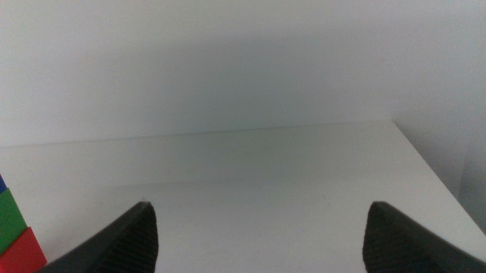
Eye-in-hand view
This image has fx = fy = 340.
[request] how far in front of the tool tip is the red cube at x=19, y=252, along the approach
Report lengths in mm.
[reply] 181 millimetres.
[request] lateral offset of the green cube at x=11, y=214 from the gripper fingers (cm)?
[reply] 23.6 centimetres to the left.
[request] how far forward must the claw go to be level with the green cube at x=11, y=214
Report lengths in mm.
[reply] 191 millimetres.
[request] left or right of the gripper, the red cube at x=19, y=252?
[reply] Left.
